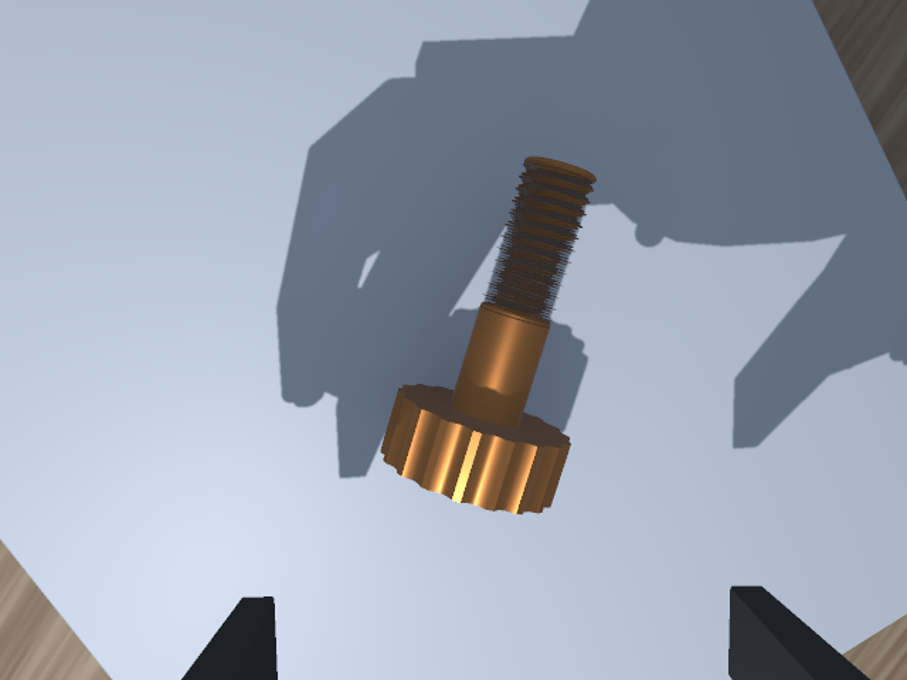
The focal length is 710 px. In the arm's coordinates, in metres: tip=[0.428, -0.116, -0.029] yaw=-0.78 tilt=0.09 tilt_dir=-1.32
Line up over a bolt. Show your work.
Bolt: pixel (499, 367)
Going straight down, the gripper lands at: (470, 522)
Error right in the picture ~ 0.004 m
Error up in the picture ~ 0.043 m
Picture right, in the arm's axes = (cos(yaw), sin(yaw)) = (cos(-0.78), sin(-0.78)) = (0.711, -0.703)
Picture up, in the arm's axes = (-sin(yaw), cos(yaw)) = (0.703, 0.711)
Move = error right * picture right + error up * picture up = 0.004 * (0.711, -0.703) + 0.043 * (0.703, 0.711) = (0.033, 0.028) m
Goal = tip + move = (0.428, -0.116) + (0.033, 0.028) = (0.461, -0.088) m
Length of the move = sqrt(0.033**2 + 0.028**2) = 0.043 m
Lined up before the move (within 0.02 m)? 0.043 >= 0.02, so no
